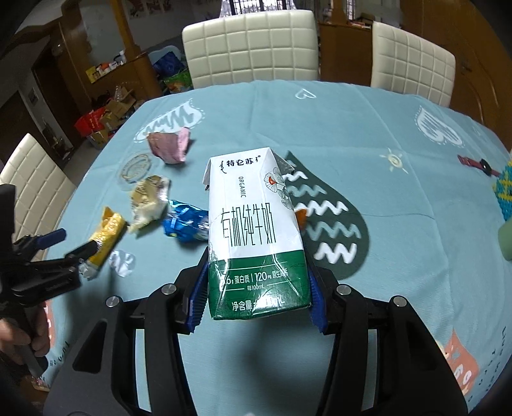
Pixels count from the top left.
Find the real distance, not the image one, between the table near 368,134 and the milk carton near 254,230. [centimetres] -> They're about 28.2cm apart.
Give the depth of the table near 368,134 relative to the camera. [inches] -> Around 10.6in.
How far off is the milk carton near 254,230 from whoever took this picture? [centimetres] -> Roughly 9.7cm from the viewpoint.
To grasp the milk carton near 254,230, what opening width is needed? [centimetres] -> I'd say 4.6cm.
